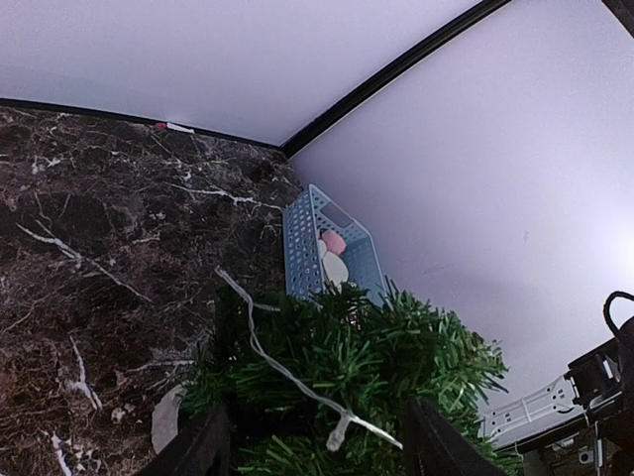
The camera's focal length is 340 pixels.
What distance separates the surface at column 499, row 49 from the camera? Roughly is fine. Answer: Roughly 0.63 meters
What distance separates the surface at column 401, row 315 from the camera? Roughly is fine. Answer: Roughly 0.17 meters
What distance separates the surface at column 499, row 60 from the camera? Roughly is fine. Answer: Roughly 0.64 meters
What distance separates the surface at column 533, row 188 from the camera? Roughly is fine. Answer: Roughly 0.64 meters
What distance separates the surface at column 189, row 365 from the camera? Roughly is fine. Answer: Roughly 0.34 meters
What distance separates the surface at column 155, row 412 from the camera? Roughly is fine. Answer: Roughly 0.27 meters
